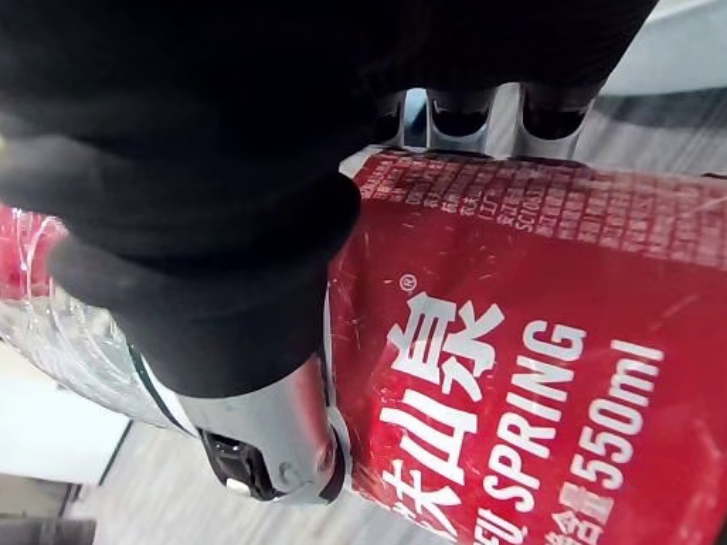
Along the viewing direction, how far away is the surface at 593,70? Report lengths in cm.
7.4
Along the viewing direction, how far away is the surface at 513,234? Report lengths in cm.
7.7
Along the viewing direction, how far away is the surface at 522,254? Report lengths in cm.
7.5
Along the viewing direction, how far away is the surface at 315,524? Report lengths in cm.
99.3
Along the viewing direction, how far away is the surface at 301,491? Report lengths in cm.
8.3
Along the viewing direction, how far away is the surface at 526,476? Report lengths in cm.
7.1
